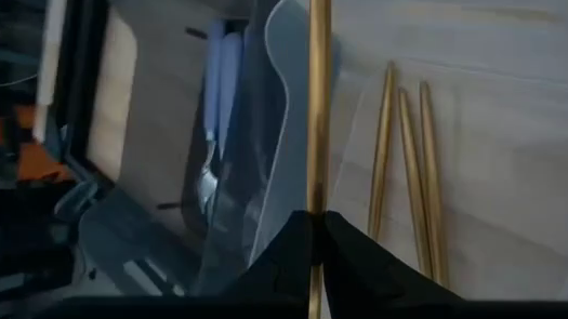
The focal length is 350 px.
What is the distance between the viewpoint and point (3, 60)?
2.179 meters

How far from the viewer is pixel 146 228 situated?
272 mm

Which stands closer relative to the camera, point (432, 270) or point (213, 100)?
point (432, 270)

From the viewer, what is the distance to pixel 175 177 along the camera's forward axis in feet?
0.985

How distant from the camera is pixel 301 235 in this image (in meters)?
0.085

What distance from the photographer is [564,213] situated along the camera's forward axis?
0.466ft

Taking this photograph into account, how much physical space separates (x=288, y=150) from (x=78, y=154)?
34.9cm

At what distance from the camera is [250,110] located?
0.533 feet

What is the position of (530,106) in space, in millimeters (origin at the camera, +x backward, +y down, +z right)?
(-151, -23, 108)

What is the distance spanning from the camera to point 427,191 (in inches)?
6.89

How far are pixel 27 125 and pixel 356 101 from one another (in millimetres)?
2278

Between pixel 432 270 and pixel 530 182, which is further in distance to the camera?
pixel 432 270

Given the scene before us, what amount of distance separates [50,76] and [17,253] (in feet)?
7.467

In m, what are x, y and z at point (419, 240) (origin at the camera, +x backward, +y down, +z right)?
(-0.177, 0.042, 0.069)

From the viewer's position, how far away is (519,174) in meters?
0.152

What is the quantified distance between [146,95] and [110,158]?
0.542 ft

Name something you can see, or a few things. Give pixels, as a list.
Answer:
- gold utensil (318, 101)

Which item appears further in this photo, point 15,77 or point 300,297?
point 15,77
